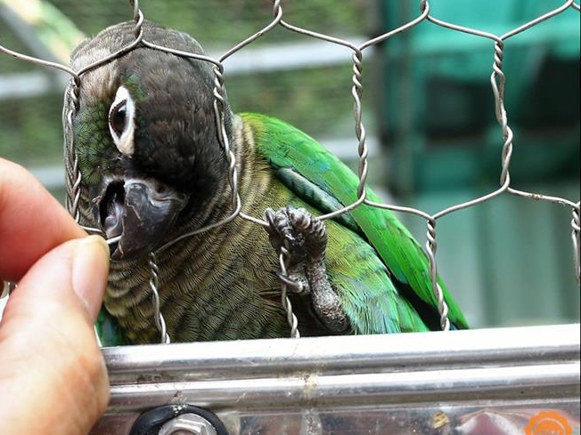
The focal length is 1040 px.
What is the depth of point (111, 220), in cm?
18.0
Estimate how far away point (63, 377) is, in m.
0.116
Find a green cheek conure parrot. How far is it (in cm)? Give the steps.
Position in the image: (192, 192)
Edges: (72, 67), (465, 326)
Apparent size = sqrt((465 - 72)^2 + (326 - 67)^2) = 471 px
True size: about 8.5 cm
Depth = focal length * true size / apparent size = 1040 * 8.5 / 471 = 18.8 cm
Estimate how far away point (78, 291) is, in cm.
12.4
